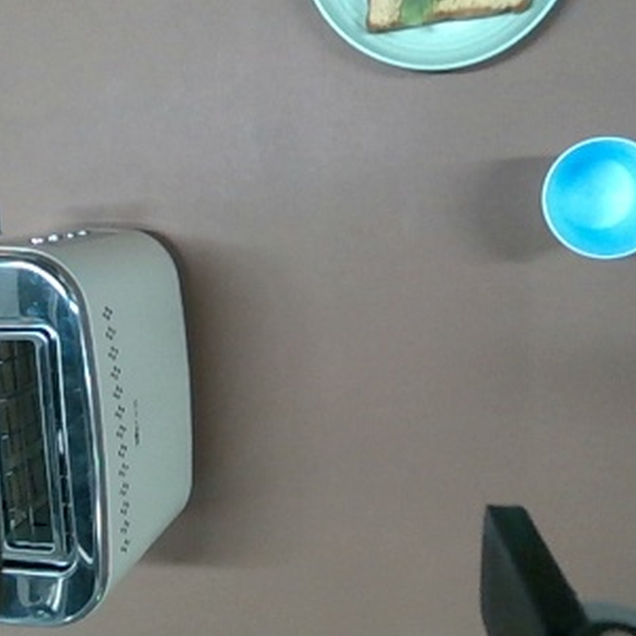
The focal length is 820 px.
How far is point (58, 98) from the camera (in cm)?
69.0
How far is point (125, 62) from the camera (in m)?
0.672
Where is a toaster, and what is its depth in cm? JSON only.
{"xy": [60, 326], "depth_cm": 51.0}
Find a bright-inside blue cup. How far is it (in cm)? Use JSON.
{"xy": [609, 189], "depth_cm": 57.6}
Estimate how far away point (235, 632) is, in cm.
69.7
